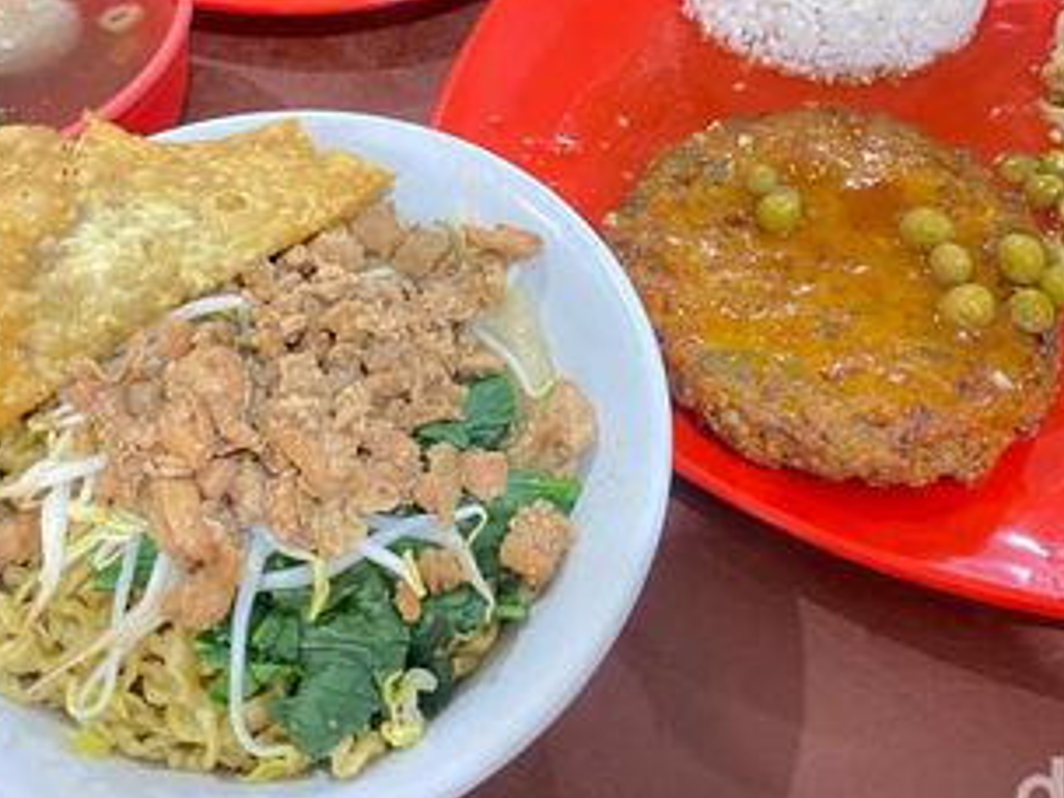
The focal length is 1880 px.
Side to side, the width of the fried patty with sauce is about 111 mm.
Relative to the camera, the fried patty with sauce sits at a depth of 463 mm.
